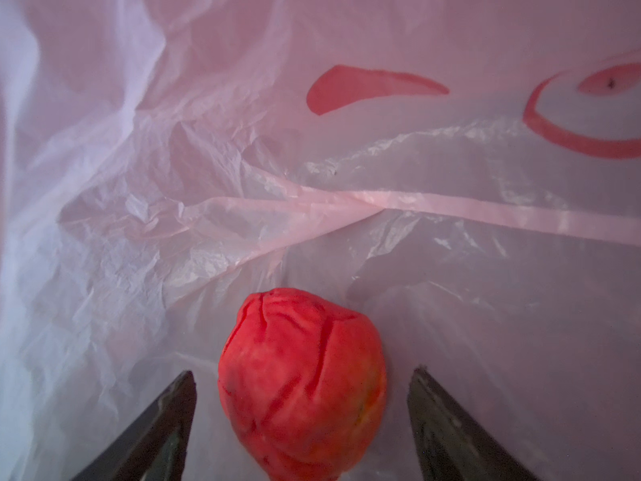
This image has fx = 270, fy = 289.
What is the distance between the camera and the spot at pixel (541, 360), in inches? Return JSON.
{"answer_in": 4.7}

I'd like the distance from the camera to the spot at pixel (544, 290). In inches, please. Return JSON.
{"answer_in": 5.1}

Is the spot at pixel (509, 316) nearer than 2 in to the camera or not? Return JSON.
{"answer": false}

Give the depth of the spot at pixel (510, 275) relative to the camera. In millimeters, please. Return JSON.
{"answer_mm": 138}

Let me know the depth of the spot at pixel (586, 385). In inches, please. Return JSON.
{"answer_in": 4.3}

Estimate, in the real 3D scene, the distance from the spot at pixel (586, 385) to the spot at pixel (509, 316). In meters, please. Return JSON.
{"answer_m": 0.030}

